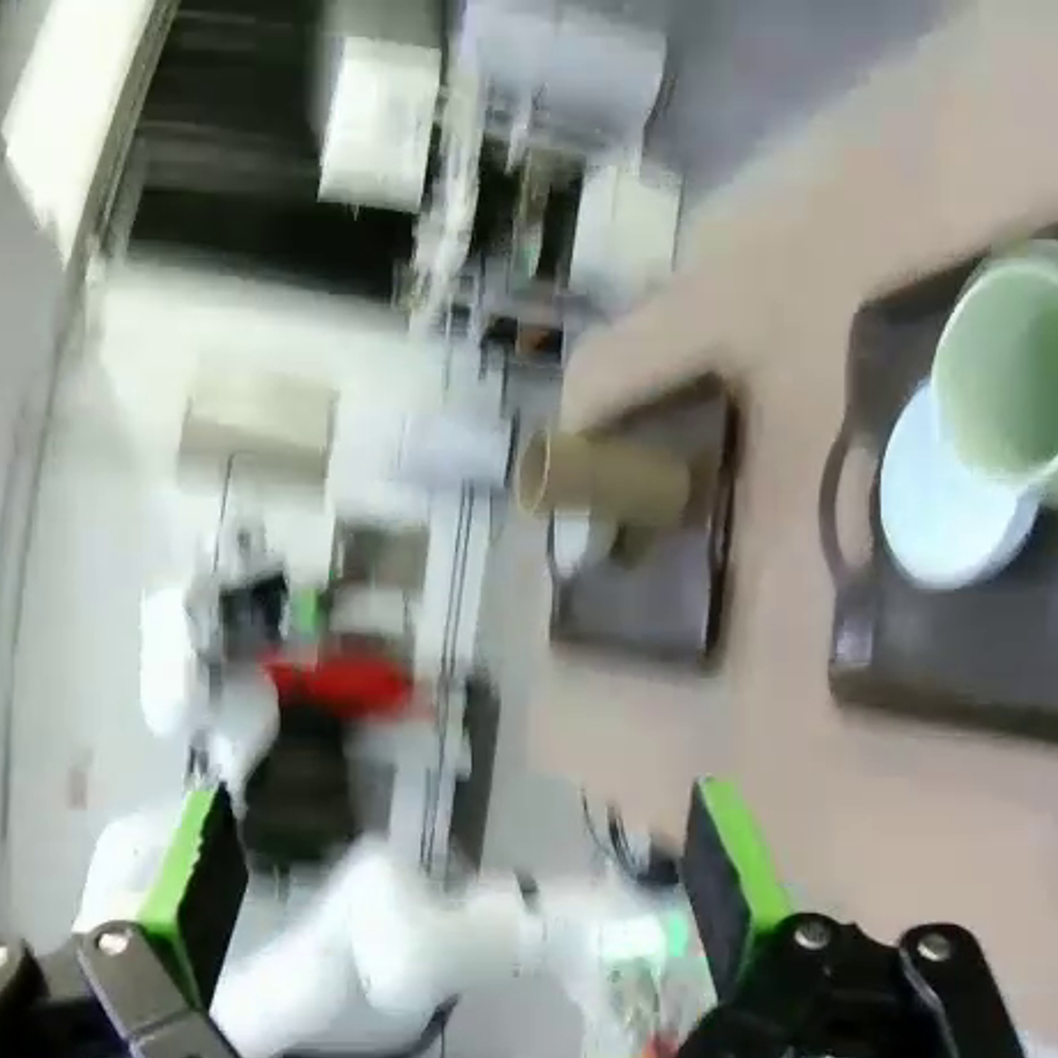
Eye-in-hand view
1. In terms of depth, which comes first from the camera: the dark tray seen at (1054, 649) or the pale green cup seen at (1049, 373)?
the pale green cup
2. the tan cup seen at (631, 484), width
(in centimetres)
7.3cm
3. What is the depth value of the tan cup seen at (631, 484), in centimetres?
77.3cm
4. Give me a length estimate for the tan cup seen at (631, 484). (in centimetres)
17.1cm
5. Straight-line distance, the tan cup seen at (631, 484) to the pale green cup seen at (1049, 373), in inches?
19.3in
